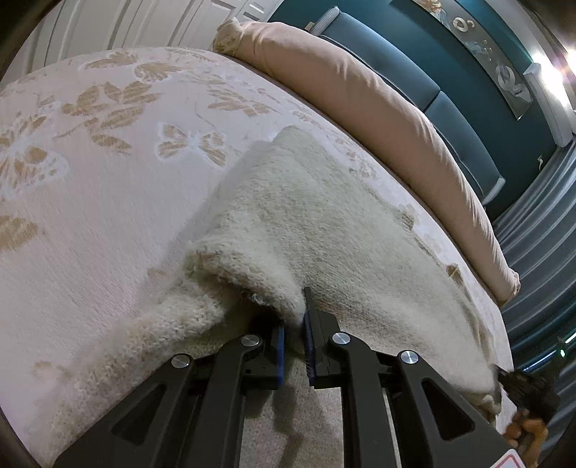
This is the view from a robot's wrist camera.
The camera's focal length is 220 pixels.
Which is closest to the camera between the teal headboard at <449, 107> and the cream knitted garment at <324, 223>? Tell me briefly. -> The cream knitted garment is nearer.
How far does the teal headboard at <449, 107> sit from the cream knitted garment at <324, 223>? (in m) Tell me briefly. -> Straight line: 1.769 m.
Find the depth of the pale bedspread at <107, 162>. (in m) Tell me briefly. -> Looks like 0.091 m.
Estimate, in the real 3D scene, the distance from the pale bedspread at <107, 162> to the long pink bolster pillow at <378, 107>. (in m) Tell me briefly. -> Estimated: 0.603 m.
